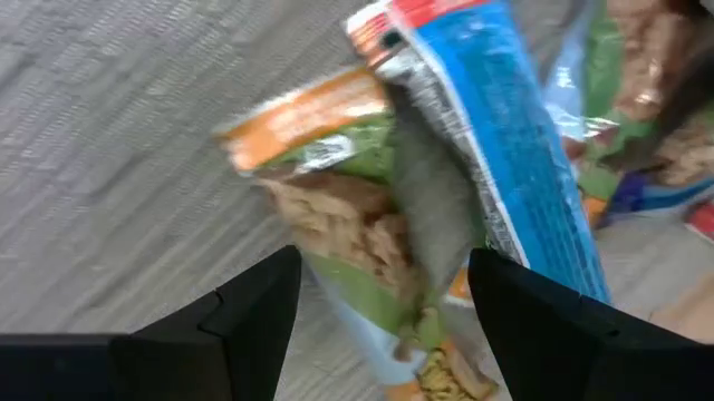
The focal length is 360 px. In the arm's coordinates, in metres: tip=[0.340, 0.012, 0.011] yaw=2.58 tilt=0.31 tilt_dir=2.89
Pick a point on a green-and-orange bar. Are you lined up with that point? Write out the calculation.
Green-and-orange bar: pixel (357, 223)
Going straight down, the gripper lands at: (392, 266)
Offset right in the picture ≈ -0.014 m
Offset up in the picture ≈ 0.018 m
Picture right, in the arm's axes = (cos(yaw), sin(yaw)) = (cos(2.58), sin(2.58)) = (-0.846, 0.533)
Picture up, in the arm's axes = (-sin(yaw), cos(yaw)) = (-0.533, -0.846)
Move = offset right × picture right + offset up × picture up = -0.014 × (-0.846, 0.533) + 0.018 × (-0.533, -0.846) = (0.002, -0.023) m
Goal = tip + move = (0.340, 0.012) + (0.002, -0.023) = (0.342, -0.011) m
Distance to move = √(0.002² + (-0.023)²) = 0.023 m
Lined up (within 0.02 m)? 0.023 ≥ 0.02, so no
